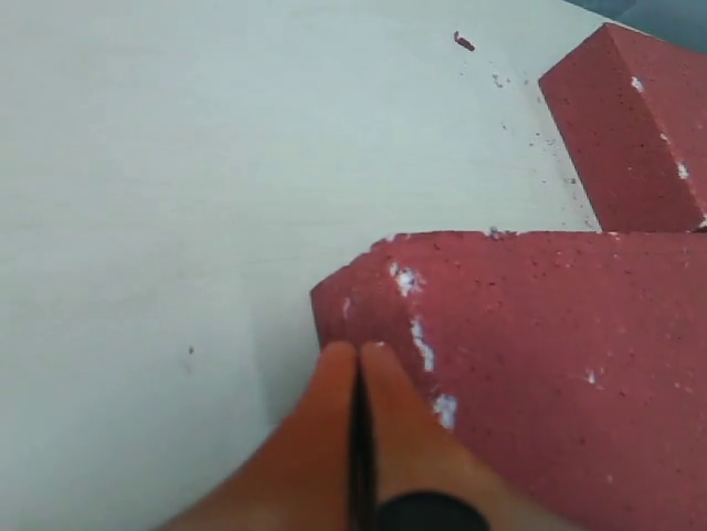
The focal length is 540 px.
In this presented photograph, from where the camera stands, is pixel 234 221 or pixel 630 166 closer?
pixel 234 221

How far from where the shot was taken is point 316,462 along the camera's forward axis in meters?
0.07

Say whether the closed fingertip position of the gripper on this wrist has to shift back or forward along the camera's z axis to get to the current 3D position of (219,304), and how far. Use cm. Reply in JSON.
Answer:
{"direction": "forward", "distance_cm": 4.6}

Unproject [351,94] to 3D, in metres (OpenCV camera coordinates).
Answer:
(0.000, -0.065, 0.240)

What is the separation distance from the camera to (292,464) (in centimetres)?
7.2

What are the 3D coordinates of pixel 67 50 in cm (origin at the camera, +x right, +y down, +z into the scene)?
(-9.1, -6.1, 17.7)

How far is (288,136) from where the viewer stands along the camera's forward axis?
21.0cm

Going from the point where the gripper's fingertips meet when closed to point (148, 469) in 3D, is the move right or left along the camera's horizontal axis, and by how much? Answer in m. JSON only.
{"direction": "left", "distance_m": 0.052}

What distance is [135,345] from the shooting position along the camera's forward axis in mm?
148

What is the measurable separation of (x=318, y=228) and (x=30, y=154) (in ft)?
0.30

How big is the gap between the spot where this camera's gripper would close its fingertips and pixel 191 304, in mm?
65

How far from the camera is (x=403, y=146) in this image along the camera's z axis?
243 millimetres

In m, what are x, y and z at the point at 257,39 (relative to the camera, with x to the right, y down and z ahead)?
(-0.038, -0.083, 0.224)

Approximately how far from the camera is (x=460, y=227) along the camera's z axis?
239 mm

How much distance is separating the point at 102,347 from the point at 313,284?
0.07 m

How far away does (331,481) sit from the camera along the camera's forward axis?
0.07m

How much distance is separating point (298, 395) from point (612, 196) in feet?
0.70

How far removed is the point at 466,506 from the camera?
0.06 m

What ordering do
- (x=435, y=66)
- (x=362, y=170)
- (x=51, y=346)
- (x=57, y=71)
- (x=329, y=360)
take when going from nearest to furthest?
1. (x=329, y=360)
2. (x=51, y=346)
3. (x=57, y=71)
4. (x=362, y=170)
5. (x=435, y=66)

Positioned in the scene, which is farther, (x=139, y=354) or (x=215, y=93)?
(x=215, y=93)

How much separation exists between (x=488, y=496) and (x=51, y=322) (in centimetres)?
12.0

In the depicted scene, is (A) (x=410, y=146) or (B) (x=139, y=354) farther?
(A) (x=410, y=146)

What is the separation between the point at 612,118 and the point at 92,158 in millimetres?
259

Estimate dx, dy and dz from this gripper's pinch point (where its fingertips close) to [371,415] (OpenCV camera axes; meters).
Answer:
(0.002, -0.004, -0.034)

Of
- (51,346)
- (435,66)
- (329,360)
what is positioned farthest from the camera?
(435,66)

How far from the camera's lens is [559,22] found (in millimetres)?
392
